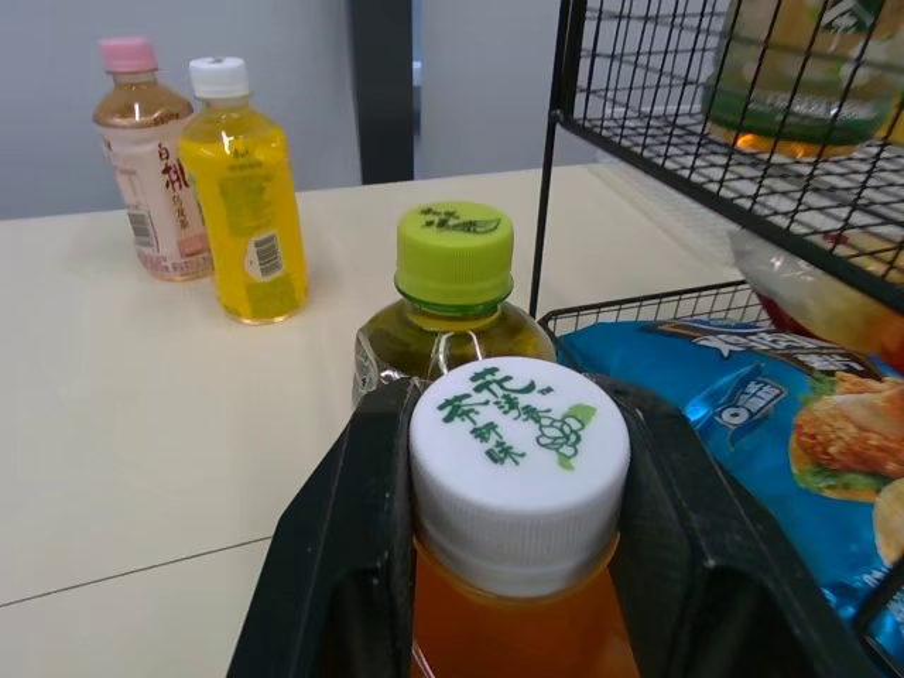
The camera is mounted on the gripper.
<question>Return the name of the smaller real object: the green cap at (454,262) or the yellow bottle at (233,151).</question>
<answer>green cap</answer>
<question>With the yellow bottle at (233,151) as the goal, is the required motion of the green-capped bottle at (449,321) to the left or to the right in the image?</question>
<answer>left</answer>
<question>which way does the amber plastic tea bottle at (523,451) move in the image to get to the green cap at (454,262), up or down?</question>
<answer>up</answer>
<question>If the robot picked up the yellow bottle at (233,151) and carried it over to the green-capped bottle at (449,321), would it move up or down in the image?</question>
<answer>down</answer>
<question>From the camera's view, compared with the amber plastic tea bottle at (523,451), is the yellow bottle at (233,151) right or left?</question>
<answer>left</answer>
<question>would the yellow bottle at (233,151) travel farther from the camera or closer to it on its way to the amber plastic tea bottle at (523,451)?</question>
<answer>closer</answer>
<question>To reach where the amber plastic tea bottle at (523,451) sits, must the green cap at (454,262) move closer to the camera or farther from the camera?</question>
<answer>closer</answer>
